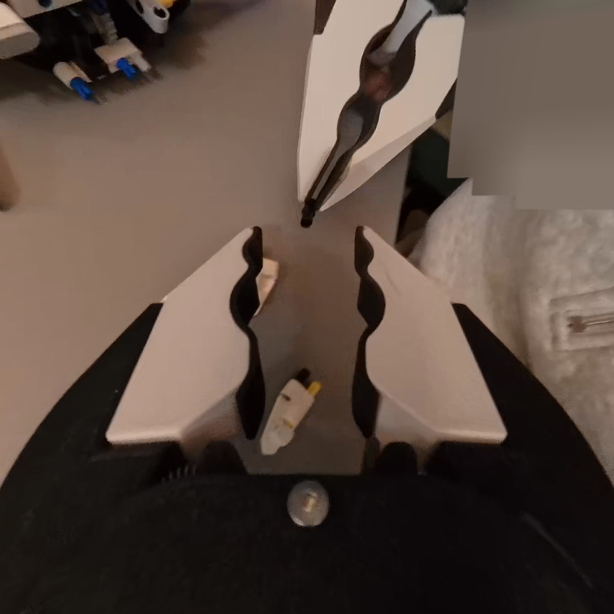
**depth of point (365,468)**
Maybe 18.2 cm.

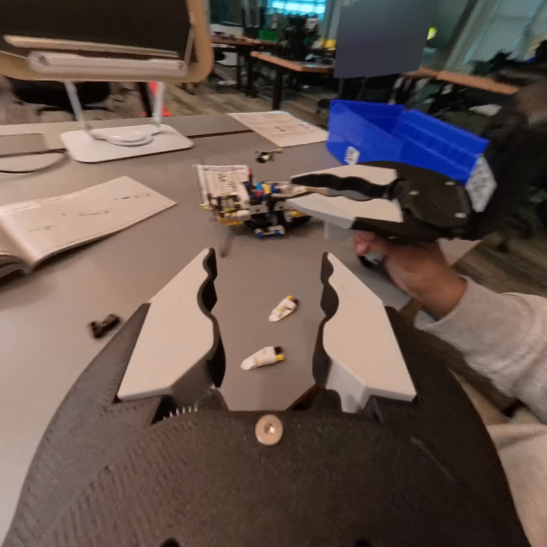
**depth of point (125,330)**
Maybe 7.9 cm.

